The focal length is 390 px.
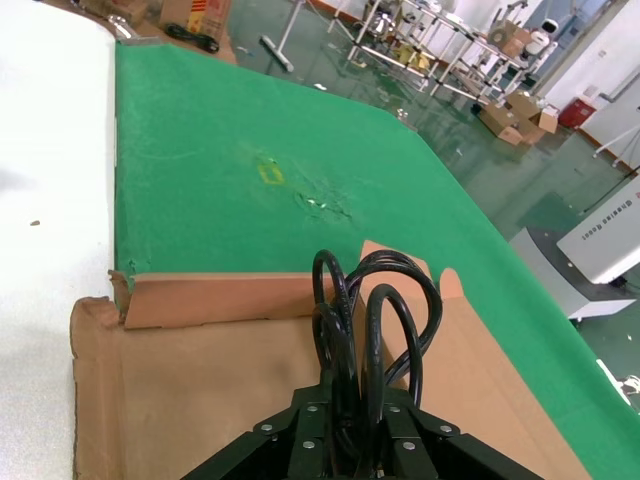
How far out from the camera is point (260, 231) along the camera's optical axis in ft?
1.35

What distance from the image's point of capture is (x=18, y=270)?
10.90 inches

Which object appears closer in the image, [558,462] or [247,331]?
[247,331]

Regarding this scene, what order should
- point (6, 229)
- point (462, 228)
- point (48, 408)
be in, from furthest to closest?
1. point (462, 228)
2. point (6, 229)
3. point (48, 408)

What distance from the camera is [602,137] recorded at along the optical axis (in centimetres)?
590.1

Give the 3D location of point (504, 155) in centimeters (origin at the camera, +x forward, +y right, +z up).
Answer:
(400.1, 187.1, 89.2)

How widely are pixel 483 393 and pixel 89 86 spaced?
556 millimetres

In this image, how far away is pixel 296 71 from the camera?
317.0 centimetres

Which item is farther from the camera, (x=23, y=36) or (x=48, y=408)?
(x=23, y=36)

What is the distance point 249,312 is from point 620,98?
726.0 centimetres

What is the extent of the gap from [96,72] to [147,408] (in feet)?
1.43

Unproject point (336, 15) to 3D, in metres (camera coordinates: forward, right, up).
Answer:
(4.755, 0.175, 2.774)

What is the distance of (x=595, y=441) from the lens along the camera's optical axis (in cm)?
41.7

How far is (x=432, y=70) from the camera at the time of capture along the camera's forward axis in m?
4.43

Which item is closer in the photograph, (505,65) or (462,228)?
(462,228)

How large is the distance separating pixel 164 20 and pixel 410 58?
11.850 ft

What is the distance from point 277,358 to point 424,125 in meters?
3.61

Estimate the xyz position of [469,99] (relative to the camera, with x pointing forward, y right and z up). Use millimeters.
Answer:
(4939, 1867, 1812)

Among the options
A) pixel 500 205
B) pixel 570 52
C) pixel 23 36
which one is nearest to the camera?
pixel 23 36

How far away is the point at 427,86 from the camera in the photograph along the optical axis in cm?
455.5

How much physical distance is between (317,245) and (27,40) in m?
0.43

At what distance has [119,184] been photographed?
0.37 metres

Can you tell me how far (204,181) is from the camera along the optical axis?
1.399 feet
